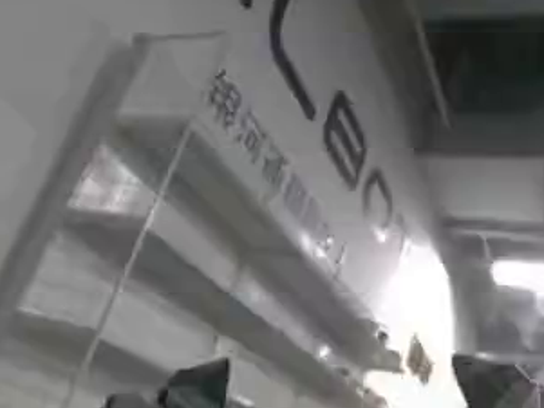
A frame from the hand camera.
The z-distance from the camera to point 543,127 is 3.83 metres.
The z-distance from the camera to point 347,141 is 3.21 metres.
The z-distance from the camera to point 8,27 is 1.53 metres.
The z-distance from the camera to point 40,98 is 1.62 metres.
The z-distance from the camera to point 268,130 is 2.53 metres.
